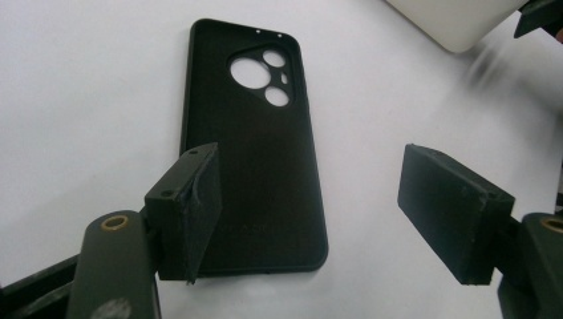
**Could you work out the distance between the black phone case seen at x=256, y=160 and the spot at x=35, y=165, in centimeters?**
10.8 centimeters

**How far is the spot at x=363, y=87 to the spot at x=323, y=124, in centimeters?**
6.1 centimeters

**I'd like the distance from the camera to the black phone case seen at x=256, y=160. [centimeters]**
17.1 centimeters

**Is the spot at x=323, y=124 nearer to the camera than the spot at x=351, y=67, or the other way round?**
The spot at x=323, y=124

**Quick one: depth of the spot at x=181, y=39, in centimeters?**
19.9 centimeters

